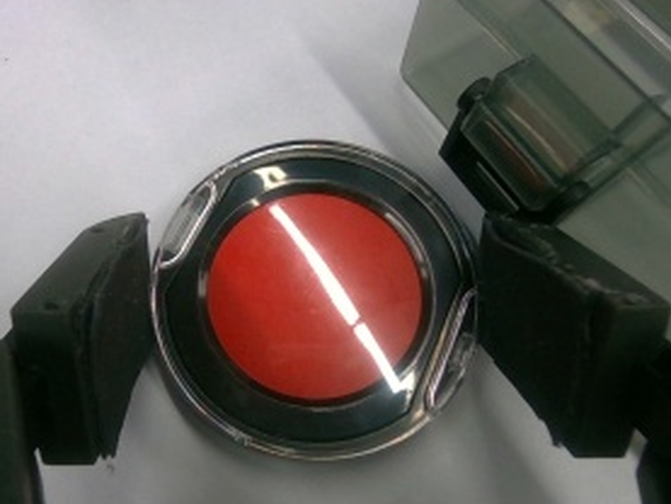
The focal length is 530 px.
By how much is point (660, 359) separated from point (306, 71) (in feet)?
0.297

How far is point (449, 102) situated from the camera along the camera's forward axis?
11.1cm

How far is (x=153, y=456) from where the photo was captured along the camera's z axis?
8.9 centimetres

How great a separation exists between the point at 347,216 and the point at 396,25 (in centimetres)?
5.8

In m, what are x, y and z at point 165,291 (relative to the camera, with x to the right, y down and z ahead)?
(-0.030, 0.007, 0.090)

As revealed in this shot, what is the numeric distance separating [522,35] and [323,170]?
0.040 metres

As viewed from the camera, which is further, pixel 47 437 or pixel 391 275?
pixel 391 275

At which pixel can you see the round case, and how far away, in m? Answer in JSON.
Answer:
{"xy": [313, 294], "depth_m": 0.096}

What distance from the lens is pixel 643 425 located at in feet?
0.225

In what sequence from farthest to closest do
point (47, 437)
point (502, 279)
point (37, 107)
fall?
1. point (37, 107)
2. point (502, 279)
3. point (47, 437)

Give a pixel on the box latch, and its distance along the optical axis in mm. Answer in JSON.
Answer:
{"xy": [519, 134], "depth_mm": 89}

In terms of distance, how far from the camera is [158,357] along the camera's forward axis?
0.304 ft

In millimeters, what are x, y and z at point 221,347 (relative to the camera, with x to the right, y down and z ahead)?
(-21, 17, 92)

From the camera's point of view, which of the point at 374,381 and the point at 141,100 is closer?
the point at 374,381

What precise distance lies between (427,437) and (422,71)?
0.074 metres

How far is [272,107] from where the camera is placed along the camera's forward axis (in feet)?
0.388

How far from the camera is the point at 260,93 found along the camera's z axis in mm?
119

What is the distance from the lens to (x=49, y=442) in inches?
2.49

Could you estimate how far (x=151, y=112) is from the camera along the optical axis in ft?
0.376
